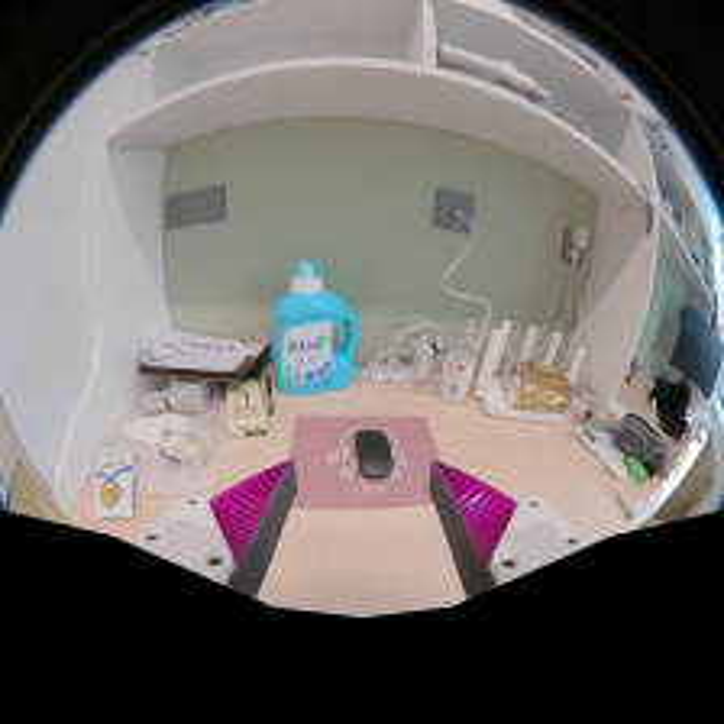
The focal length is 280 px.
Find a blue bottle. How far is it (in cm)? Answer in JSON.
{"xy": [305, 357], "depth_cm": 56.0}
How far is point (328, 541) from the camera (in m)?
0.324
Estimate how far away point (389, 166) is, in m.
0.490
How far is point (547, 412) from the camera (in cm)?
54.0
